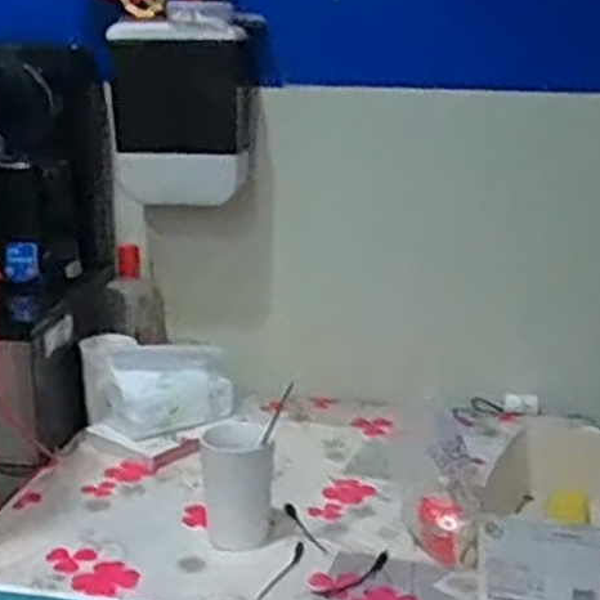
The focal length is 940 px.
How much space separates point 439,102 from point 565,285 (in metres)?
0.425

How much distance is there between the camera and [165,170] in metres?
1.318

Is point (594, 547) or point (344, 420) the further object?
point (344, 420)

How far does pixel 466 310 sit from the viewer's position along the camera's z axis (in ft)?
5.026

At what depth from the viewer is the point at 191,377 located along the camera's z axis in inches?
49.50

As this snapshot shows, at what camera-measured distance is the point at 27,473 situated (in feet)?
3.668

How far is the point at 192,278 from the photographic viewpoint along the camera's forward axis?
1.419 meters

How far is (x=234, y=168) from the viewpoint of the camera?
1.286 metres

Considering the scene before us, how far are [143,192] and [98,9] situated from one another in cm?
24.8

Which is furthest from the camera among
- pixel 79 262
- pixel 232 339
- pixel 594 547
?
pixel 232 339

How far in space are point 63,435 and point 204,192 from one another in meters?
0.384

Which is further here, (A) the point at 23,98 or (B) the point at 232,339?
(B) the point at 232,339

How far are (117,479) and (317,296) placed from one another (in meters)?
0.459

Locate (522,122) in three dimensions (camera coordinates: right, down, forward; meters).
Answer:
(0.311, -0.247, 1.324)

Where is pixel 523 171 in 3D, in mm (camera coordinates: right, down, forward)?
(327, -187, 1381)

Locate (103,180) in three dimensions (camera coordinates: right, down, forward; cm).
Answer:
(-27.9, -16.8, 134.8)

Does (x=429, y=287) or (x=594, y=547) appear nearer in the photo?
(x=594, y=547)

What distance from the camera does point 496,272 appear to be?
5.105ft

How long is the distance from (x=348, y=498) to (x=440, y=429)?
0.664 feet

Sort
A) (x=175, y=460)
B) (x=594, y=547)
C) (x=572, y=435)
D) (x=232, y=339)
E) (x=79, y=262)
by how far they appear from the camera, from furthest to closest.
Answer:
(x=232, y=339), (x=79, y=262), (x=175, y=460), (x=572, y=435), (x=594, y=547)

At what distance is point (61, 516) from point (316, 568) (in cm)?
30.1

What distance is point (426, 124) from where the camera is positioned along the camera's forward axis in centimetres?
136.9

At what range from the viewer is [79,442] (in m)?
1.239
